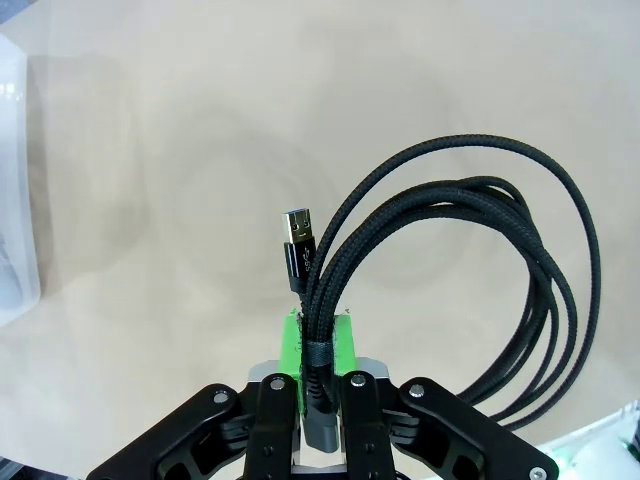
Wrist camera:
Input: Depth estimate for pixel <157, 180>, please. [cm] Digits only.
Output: 29.0
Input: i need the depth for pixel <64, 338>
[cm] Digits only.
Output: 30.4
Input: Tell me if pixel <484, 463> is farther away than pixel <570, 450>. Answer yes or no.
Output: no
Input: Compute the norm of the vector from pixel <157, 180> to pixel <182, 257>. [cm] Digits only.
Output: 7.1
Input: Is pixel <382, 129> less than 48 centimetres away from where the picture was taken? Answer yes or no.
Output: yes
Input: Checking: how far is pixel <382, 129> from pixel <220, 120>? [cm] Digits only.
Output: 13.5
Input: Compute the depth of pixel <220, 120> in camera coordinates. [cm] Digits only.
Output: 28.6
